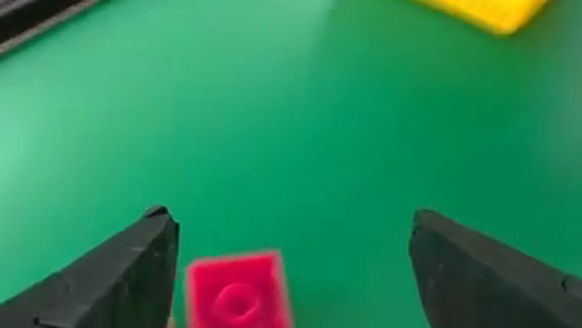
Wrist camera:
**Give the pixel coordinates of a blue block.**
I can't answer that: there isn't a blue block in the photo.

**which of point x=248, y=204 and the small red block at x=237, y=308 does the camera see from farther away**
My answer is point x=248, y=204.

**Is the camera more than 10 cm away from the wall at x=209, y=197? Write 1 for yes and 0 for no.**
I can't spot any wall.

